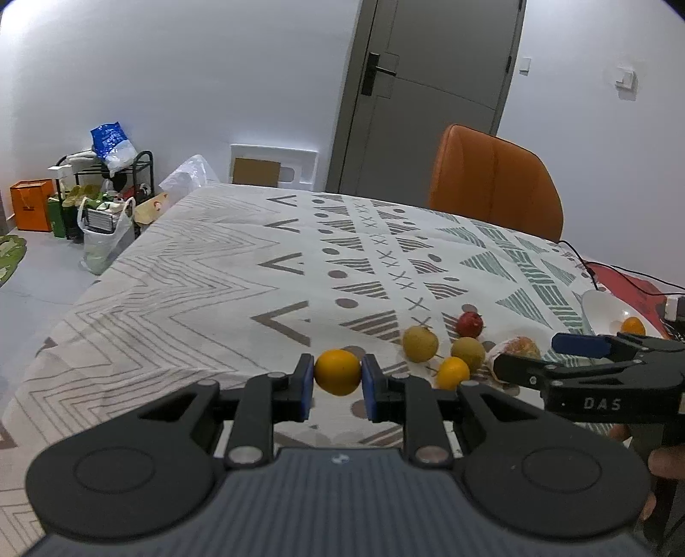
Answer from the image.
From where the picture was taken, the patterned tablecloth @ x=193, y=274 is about 26.2 cm away.
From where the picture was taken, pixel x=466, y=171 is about 70.0 cm away.
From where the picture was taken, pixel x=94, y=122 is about 125.9 cm away.
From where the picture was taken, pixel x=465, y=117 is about 147.4 cm away.
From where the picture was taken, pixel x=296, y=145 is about 153.2 cm away.
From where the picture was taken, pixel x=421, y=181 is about 168.0 cm away.
